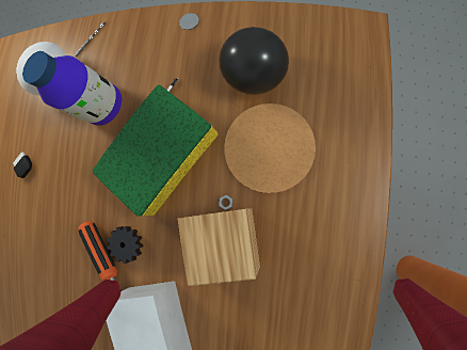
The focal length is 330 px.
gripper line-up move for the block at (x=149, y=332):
left: 9.5 cm, down: 14.5 cm
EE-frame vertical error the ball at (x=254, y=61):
up: 8.1 cm
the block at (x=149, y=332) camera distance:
27.4 cm
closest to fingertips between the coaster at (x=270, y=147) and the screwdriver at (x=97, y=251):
the coaster
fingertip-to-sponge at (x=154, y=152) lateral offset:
left: 9.6 cm
